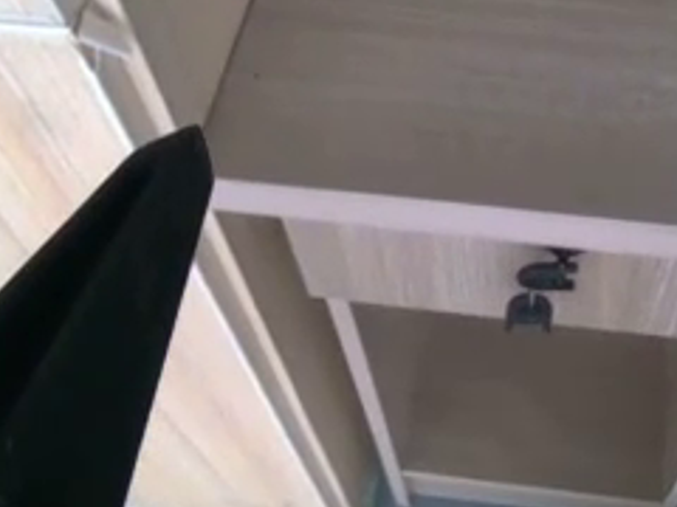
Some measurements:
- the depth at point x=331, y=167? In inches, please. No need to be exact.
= 16
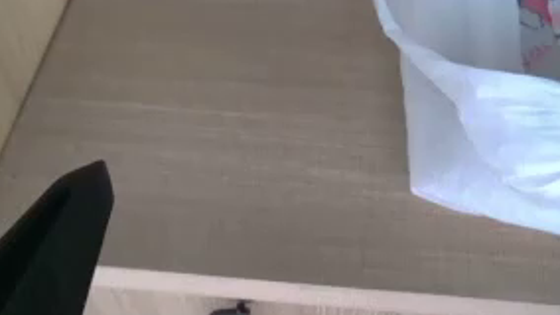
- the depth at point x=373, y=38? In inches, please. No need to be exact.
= 20
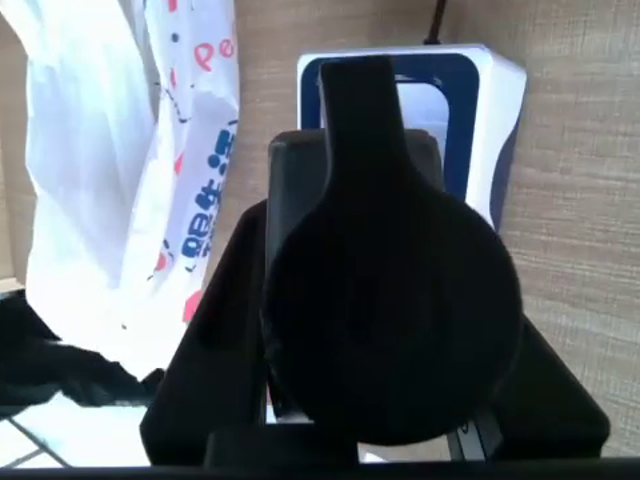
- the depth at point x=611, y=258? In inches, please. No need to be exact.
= 8
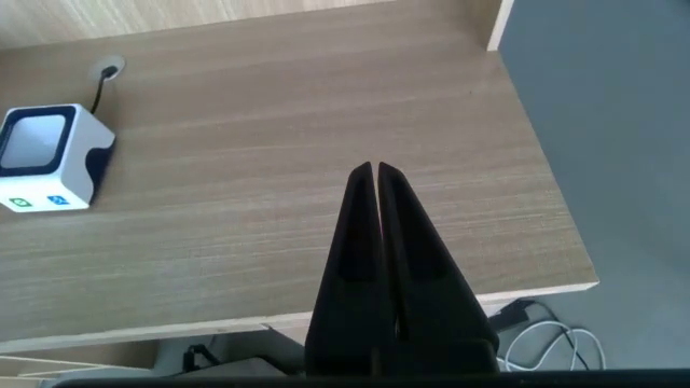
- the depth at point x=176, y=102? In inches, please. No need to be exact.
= 18
